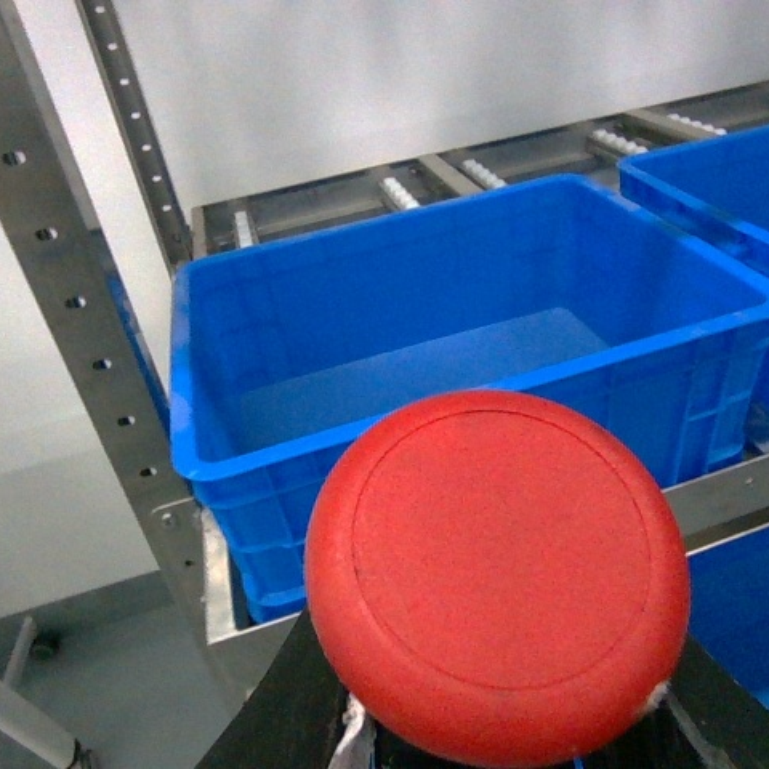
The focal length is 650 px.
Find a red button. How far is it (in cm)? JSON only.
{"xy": [499, 577], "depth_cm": 6.2}
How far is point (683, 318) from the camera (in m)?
0.54
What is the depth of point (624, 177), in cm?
65.9
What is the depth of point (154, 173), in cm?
96.4
